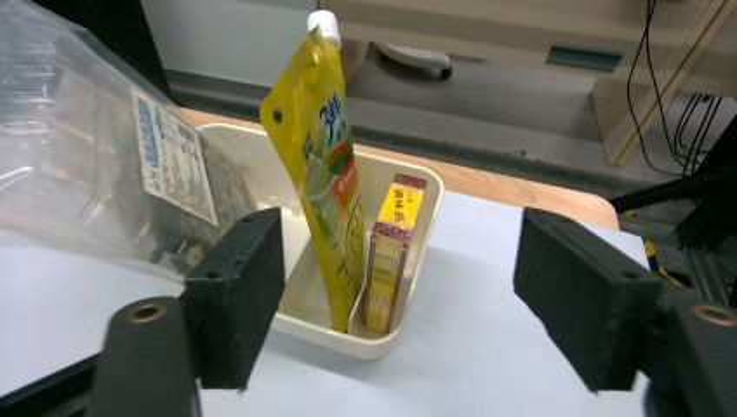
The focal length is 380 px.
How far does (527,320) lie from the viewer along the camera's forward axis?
0.320 meters

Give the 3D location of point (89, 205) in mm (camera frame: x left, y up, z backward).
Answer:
(128, 1, -173)

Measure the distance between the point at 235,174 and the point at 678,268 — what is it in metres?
1.269

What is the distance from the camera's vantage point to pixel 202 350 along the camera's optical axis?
2.65 inches

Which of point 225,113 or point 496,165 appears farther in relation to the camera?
point 225,113

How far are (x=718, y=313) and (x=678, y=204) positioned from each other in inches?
60.49

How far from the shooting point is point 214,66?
5.232 ft

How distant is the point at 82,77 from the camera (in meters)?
0.216

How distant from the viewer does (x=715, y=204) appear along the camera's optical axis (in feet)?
3.397

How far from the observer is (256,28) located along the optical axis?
4.673 feet

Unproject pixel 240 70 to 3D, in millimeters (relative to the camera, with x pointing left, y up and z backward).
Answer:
(532, 577, -1576)

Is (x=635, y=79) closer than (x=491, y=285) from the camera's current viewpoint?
No

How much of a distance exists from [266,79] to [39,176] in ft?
5.042

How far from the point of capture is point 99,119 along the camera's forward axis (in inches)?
8.27

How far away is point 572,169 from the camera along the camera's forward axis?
1380mm

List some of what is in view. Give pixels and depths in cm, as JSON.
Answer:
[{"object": "tub", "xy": [348, 334], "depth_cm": 26.5}, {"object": "yellow pouch", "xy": [325, 174], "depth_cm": 21.6}]

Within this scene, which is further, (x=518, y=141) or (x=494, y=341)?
(x=518, y=141)

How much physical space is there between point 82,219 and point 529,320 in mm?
319
